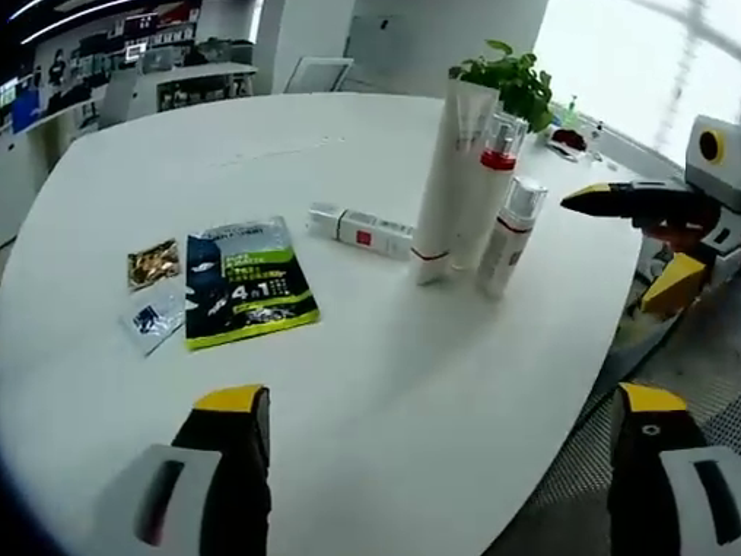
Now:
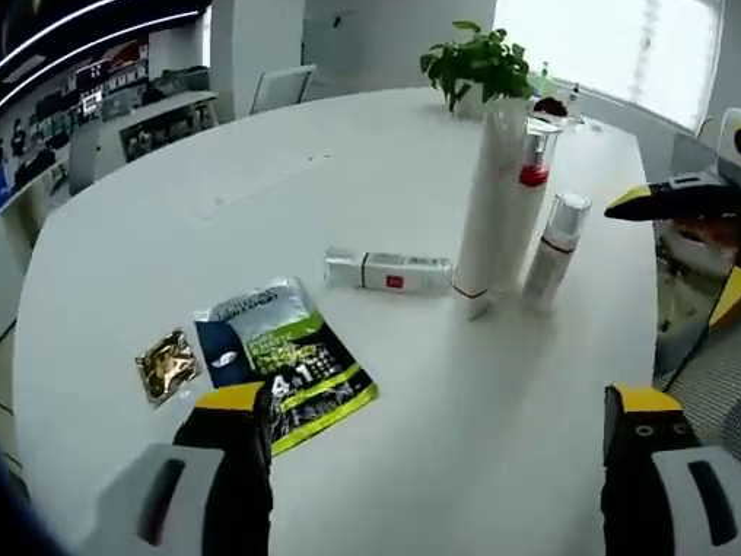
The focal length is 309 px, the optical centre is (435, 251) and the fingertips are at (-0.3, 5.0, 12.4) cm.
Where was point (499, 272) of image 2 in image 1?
[455, 245]
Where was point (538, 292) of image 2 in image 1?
[490, 271]
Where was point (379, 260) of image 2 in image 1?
[354, 217]
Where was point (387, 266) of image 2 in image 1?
[359, 223]
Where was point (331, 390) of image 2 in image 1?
[282, 306]
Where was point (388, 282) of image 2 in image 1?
[358, 237]
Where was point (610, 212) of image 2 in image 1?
[566, 203]
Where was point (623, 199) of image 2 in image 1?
[581, 191]
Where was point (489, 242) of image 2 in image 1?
[444, 210]
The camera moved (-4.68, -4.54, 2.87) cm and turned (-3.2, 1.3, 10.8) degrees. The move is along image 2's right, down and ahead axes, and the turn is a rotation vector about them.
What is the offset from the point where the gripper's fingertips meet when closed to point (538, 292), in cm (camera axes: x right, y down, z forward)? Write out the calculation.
In image 1: (490, 271)
Lens distortion: too large to triangulate
Depth ≈ 26.9 cm
Right of the camera ≈ 9.4 cm
Down from the camera ≈ 3.7 cm
From the fingertips = (right, down, depth) − fingertips = (9.4, 3.7, 26.9) − (-0.3, 5.0, 12.4) = (9.7, -1.3, 14.5) cm
Between the fingers? no
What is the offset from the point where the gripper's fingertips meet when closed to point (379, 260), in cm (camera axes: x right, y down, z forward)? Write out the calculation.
In image 1: (354, 217)
Lens distortion: small
Corrected for the turn = (354, 217) rotated by (3.2, -1.3, -10.8) degrees = (339, 216)
Disparity in y = 216 − 260 = -44 px
Pixels from centre = 216 − 251 = -35 px
Depth = (focal length × move down − pixels from centre × move ahead) / disparity = (309 × (-4.54) − (-35) × 2.87) / (-44) = (-1402.86 − (-100.45)) / (-44) = -1302.41 / (-44) = 29.6 cm
Right of the camera = (x − centre x) × depth / focal length = (379 − 435) × 29.6 / 309 = -5.4 cm
Down from the camera = (y − centre y) × depth / focal length = (260 − 251) × 29.6 / 309 = 0.9 cm
From the fingertips = (right, down, depth) − fingertips = (-5.4, 0.9, 29.6) − (-0.3, 5.0, 12.4) = (-5.1, -4.1, 17.2) cm
Between the fingers? no
